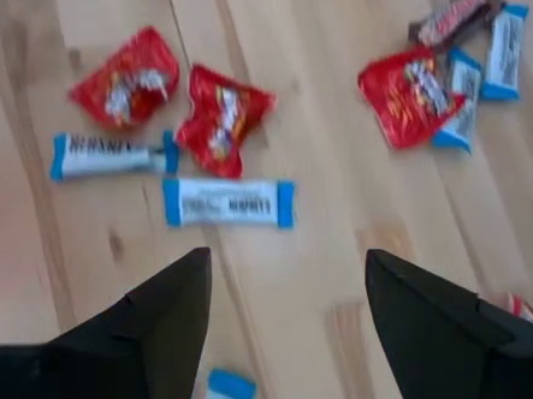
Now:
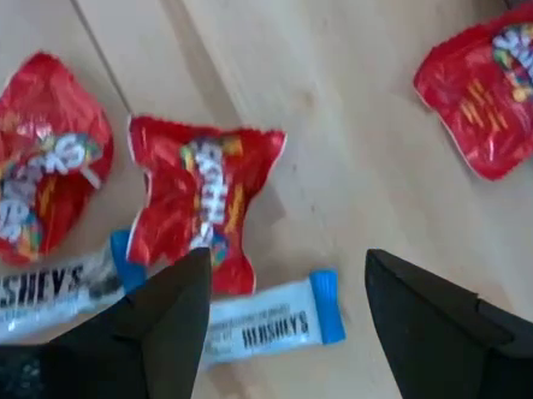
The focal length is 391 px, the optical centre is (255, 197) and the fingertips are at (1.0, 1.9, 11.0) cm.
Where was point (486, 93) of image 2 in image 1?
[401, 96]
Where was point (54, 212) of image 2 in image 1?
[138, 108]
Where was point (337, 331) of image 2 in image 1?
[288, 219]
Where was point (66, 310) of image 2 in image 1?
[133, 161]
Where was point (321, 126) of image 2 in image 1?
[300, 101]
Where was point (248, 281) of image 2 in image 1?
[239, 171]
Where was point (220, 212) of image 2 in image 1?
[230, 125]
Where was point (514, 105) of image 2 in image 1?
[416, 106]
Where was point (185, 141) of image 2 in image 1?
[219, 84]
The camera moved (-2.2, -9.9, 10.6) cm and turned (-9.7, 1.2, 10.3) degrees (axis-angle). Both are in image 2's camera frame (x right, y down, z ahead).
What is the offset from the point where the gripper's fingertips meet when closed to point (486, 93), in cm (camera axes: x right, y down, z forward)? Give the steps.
Same point in image 1: (401, 96)
Lens distortion: small
Without the rotation = (401, 96) rotated by (9.7, -1.2, -10.3) degrees = (373, -3)
Disparity in x = 373 - 486 = -113 px
Pixels from centre = 373 - 255 = 118 px
Depth = (focal length * move right - pixels from centre * move ahead) / disparity = (391 * (-2.2) - 118 * 10.6) / (-113) = (-860.2 - 1250.8) / (-113) = -2111 / (-113) = 18.7 cm
Right of the camera: about 11.2 cm
Down from the camera: about -5.0 cm
Offset = (right, down, depth) - fingertips = (11.2, -5.0, 18.7) - (1.0, 1.9, 11.0) = (10.2, -6.9, 7.7) cm
Would closing now pinch that exact spot? no
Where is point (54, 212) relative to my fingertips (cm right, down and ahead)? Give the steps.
Same point in image 1: (138, 108)
Lens distortion: small
Without the rotation = (138, 108) rotated by (9.7, -1.2, -10.3) degrees = (102, 59)
Disparity in y = 59 - 212 = -153 px
Pixels from centre = 59 - 197 = -138 px
Depth = (focal length * move down - pixels from centre * move ahead) / disparity = (391 * (-9.9) - (-138) * 10.6) / (-153) = (-3870.9 - (-1462.8)) / (-153) = -2408.1 / (-153) = 15.7 cm
Right of the camera = (x - centre x) * depth / focal length = (54 - 255) * 15.7 / 391 = -8.1 cm
Down from the camera = (y - centre y) * depth / focal length = (212 - 197) * 15.7 / 391 = 0.6 cm
Offset = (right, down, depth) - fingertips = (-8.1, 0.6, 15.7) - (1.0, 1.9, 11.0) = (-9.1, -1.3, 4.7) cm
Would closing now pinch that exact spot? no
